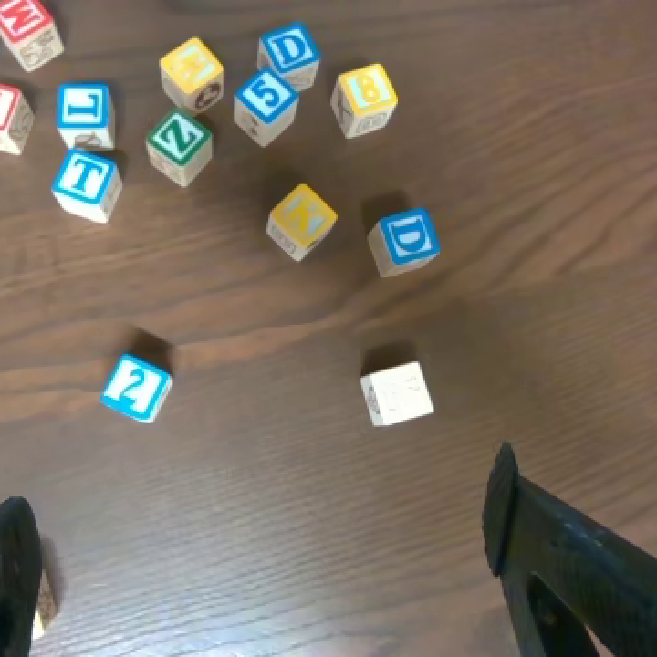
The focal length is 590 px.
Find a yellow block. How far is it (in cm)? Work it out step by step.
Position in the image: (369, 90)
Edges: (360, 70), (378, 112)
Apparent size = √((378 − 360)² + (112 − 70)²) = 46 px
Physical size ≈ 2.9 cm
Distance = focal length × physical size / apparent size = 590 × 2.9 / 46 = 37.2 cm
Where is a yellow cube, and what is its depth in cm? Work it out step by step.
Position in the image: (190, 66)
Edges: (173, 52), (211, 103)
Apparent size = √((211 − 173)² + (103 − 52)²) = 64 px
Physical size ≈ 3.8 cm
Distance = focal length × physical size / apparent size = 590 × 3.8 / 64 = 35.0 cm
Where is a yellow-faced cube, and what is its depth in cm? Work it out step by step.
Position in the image: (303, 218)
Edges: (278, 244), (322, 200)
Apparent size = √((322 − 278)² + (244 − 200)²) = 62 px
Physical size ≈ 3.7 cm
Distance = focal length × physical size / apparent size = 590 × 3.7 / 62 = 35.2 cm
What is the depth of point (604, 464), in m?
0.366
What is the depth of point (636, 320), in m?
0.384
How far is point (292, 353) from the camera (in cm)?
36.8
